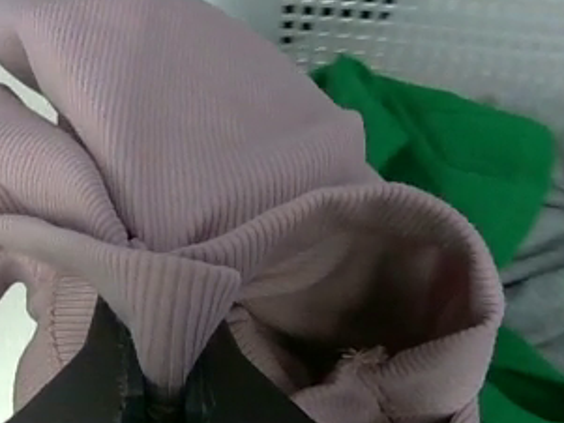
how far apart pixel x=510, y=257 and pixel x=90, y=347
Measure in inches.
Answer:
11.3 inches
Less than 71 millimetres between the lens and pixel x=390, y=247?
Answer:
nope
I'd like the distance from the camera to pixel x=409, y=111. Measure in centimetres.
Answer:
40.2 centimetres
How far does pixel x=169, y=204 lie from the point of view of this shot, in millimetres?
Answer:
126 millimetres
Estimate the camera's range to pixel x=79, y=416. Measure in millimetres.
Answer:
83 millimetres
